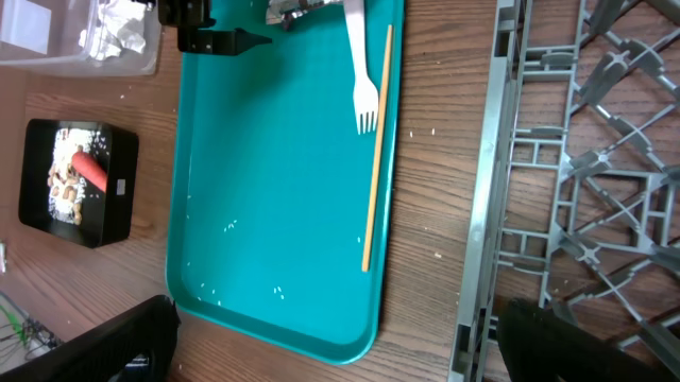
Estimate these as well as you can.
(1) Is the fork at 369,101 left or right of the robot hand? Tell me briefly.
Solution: The answer is right.
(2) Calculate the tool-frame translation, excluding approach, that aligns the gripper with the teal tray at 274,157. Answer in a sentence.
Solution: It's 7.3 cm left and 6.0 cm down in the gripper's frame.
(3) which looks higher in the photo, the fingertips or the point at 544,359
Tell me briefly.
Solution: The fingertips are higher in the photo.
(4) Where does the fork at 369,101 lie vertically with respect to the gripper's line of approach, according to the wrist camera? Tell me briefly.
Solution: Around 1.0 cm up, I think.
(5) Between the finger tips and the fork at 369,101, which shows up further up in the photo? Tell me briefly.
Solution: In the photo, the fork at 369,101 appears further up.
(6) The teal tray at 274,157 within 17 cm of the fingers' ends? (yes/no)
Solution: no
